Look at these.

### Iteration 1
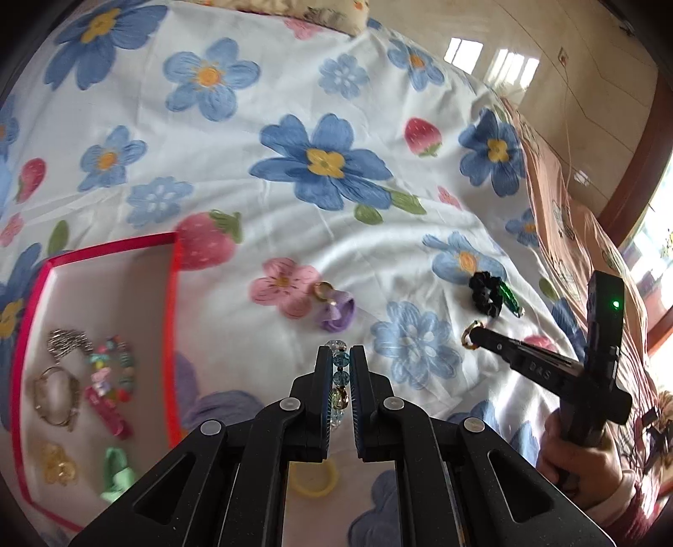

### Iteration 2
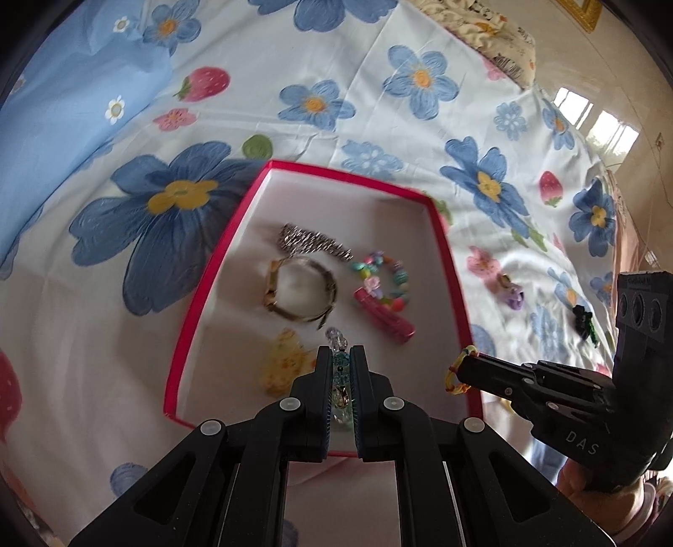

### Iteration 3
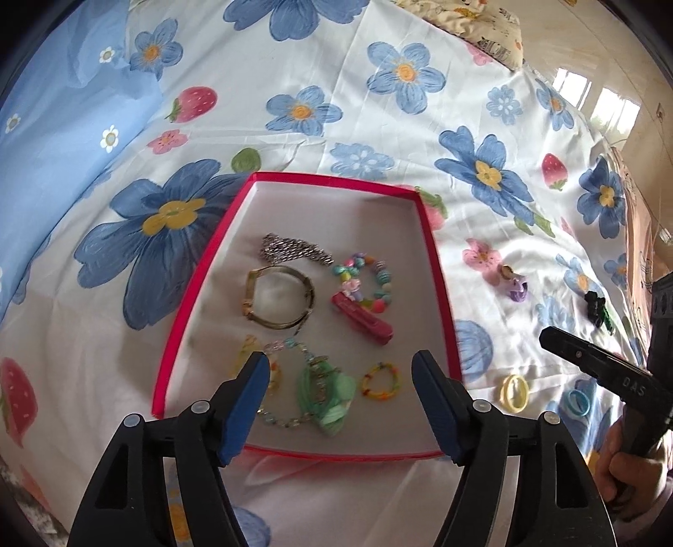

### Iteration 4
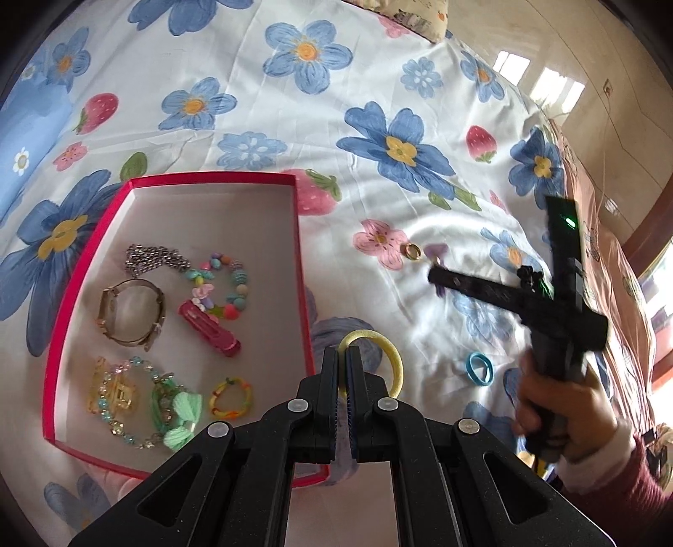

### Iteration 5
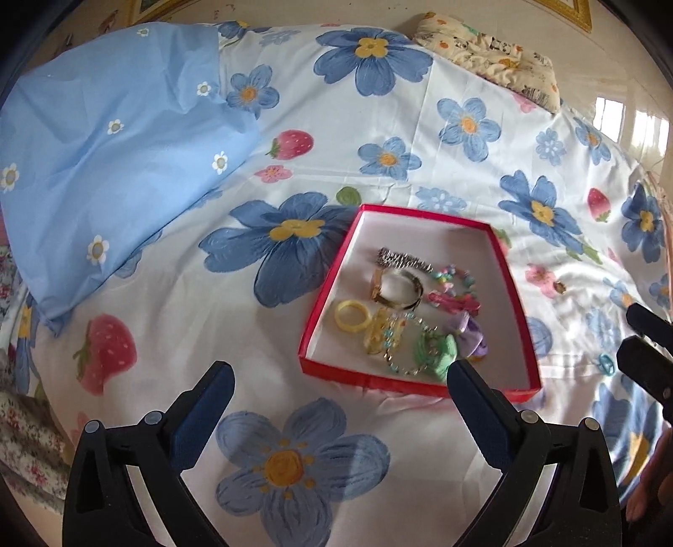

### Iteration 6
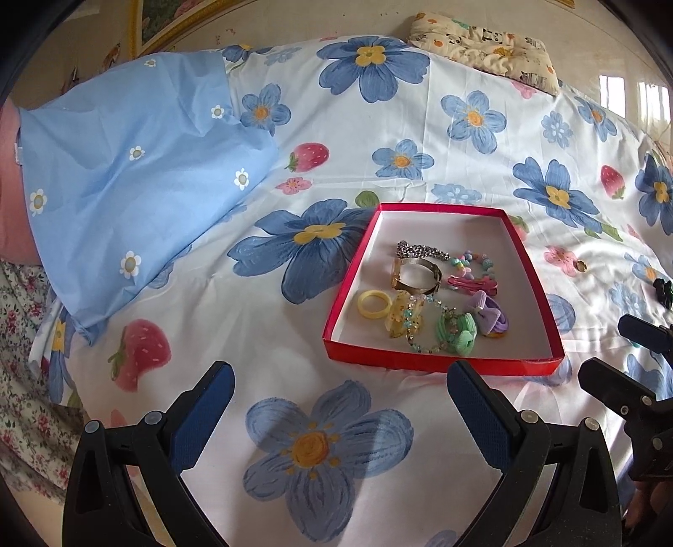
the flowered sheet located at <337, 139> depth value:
59.2 centimeters.
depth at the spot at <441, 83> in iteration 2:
39.5 centimeters.
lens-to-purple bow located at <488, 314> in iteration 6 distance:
21.3 centimeters.
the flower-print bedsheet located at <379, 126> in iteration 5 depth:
52.9 centimeters.
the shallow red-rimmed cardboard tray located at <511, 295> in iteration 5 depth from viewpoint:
25.7 centimeters.
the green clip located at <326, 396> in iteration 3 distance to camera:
16.5 centimeters.
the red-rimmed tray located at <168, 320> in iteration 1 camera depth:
17.2 centimeters.
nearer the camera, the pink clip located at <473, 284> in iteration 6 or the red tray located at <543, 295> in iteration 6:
The red tray.
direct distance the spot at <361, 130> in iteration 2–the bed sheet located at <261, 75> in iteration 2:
23.5 centimeters.
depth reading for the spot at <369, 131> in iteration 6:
56.1 centimeters.
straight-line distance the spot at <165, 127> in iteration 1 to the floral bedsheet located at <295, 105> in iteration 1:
25.4 centimeters.
